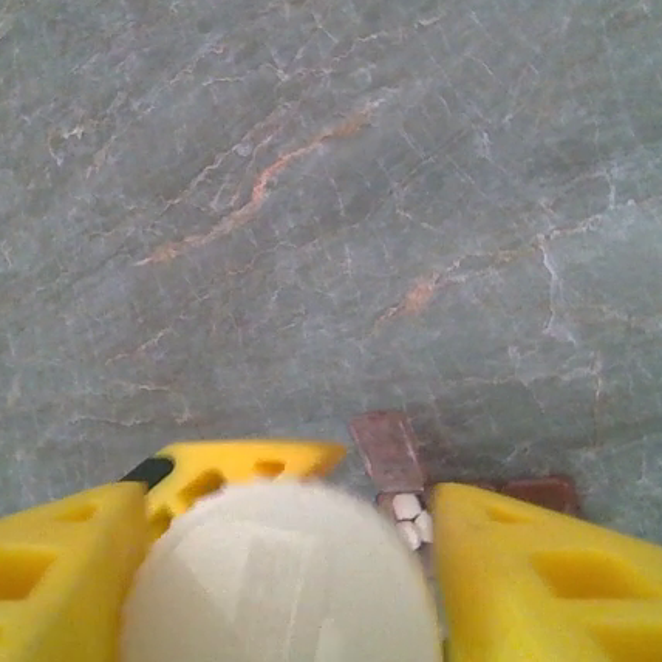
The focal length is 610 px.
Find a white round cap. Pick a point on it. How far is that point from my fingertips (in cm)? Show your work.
Where the fingertips would meet: at (293, 513), depth: about 9.3 cm
White round cap: at (276, 569), depth: about 7.5 cm
Forward = object depth - fingertip depth = 7.5 - 9.3 = -1.8 cm
Right of the fingertips: about -0.2 cm
Down from the fingertips: about 0.0 cm
Distance = sqrt(forward^2 + right^2 + down^2) = sqrt((-1.8)^2 + (-0.2)^2 + 0.0^2) = 1.8 cm
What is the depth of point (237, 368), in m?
0.345
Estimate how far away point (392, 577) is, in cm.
7.4
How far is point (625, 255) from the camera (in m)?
0.256
